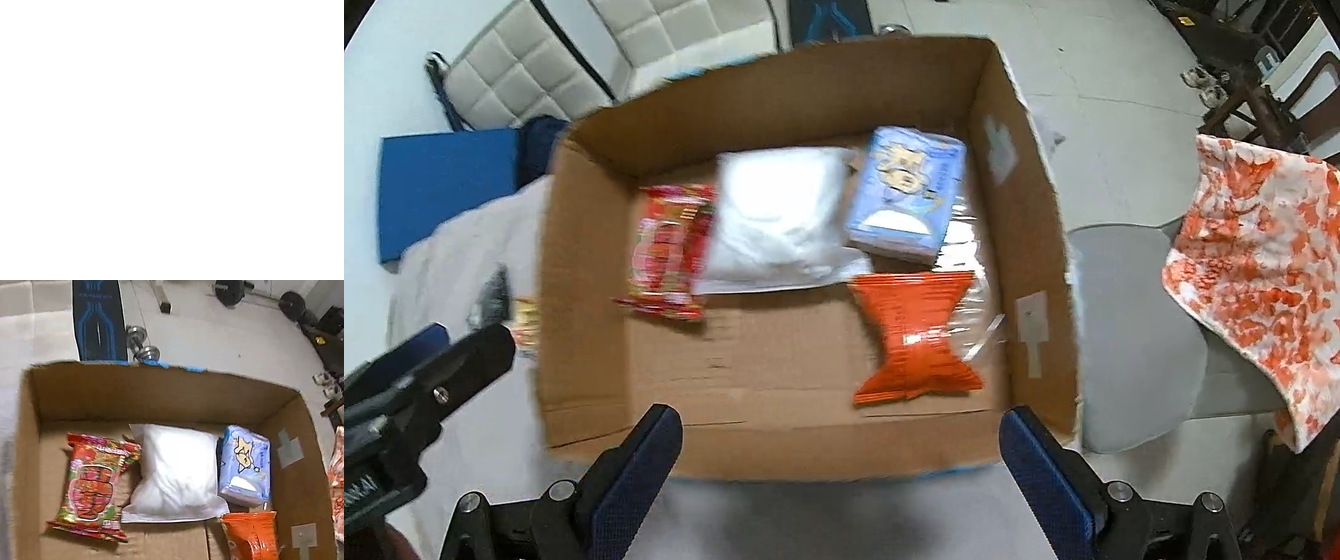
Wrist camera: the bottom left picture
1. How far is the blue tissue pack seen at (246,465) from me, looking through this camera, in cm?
around 35.8 centimeters
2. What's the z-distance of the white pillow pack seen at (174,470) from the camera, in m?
around 0.292 meters
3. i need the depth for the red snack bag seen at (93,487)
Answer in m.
around 0.275 meters
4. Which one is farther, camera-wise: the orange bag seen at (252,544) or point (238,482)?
point (238,482)
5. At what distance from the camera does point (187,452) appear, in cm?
around 31.0 centimeters
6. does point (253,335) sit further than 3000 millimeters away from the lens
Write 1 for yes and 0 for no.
0
